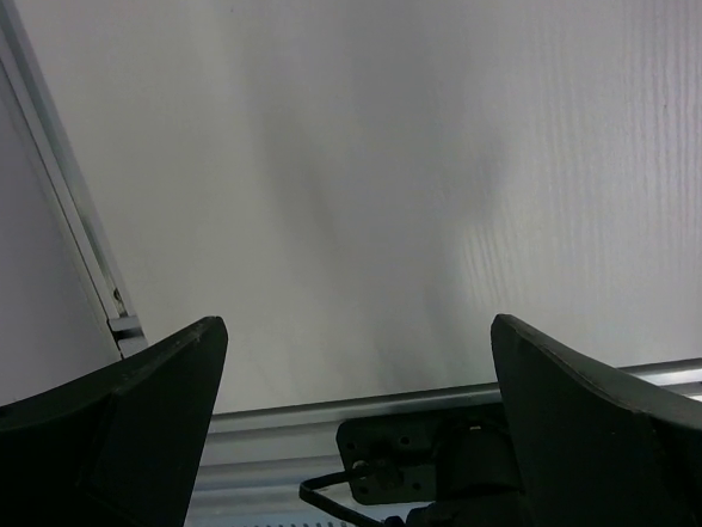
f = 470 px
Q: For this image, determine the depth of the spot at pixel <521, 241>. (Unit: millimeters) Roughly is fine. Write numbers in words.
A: Two hundred seventy-eight millimetres
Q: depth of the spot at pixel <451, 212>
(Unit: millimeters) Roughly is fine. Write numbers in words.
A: Two hundred seventy-nine millimetres
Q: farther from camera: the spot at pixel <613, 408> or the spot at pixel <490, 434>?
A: The spot at pixel <490, 434>
